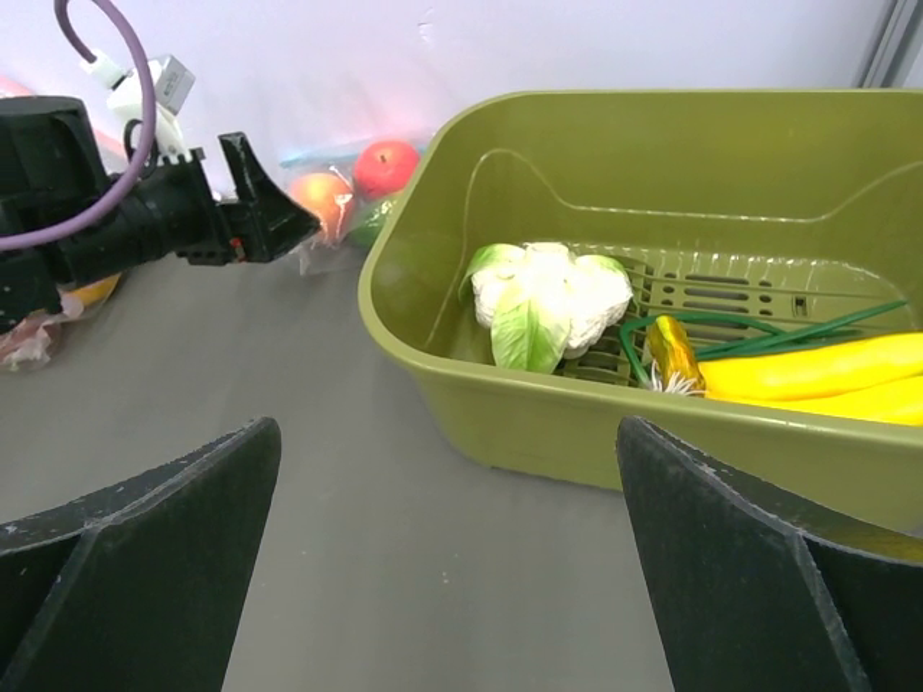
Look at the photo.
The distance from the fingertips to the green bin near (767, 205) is 421 mm.
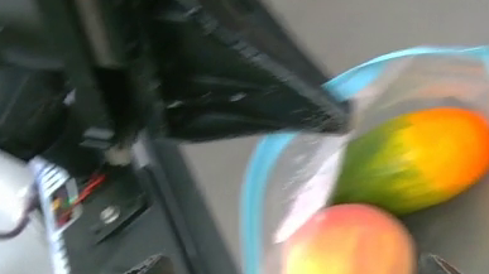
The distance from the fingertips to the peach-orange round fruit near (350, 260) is 124 mm.
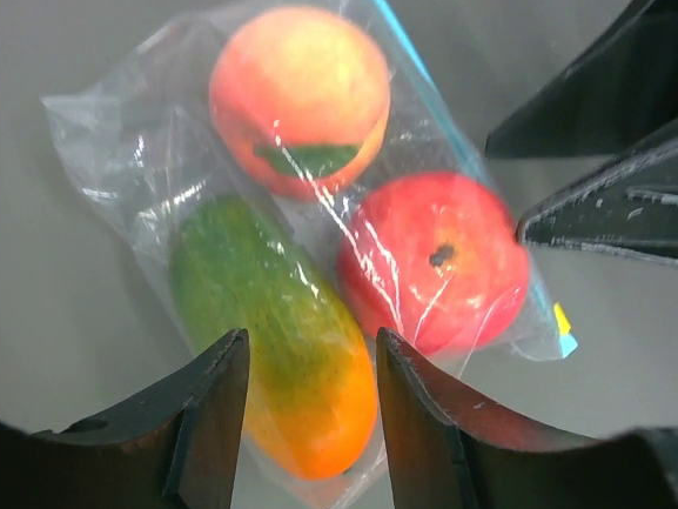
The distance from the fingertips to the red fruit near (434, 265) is 53 mm.
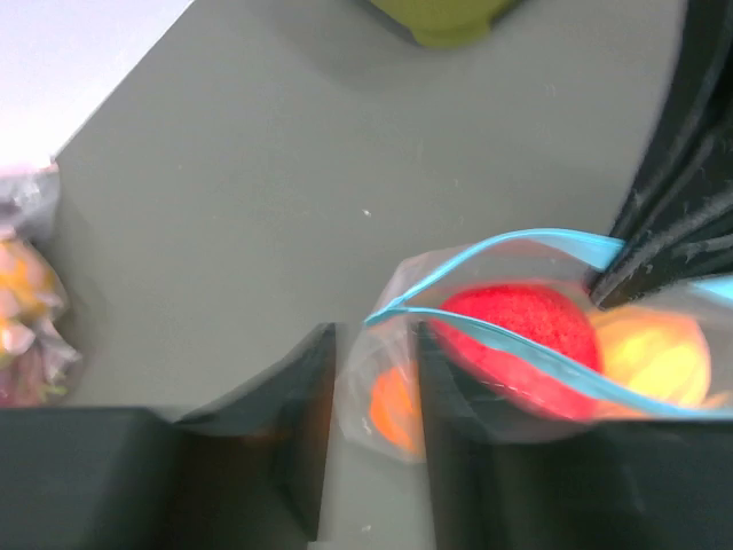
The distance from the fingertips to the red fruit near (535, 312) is 66 mm.
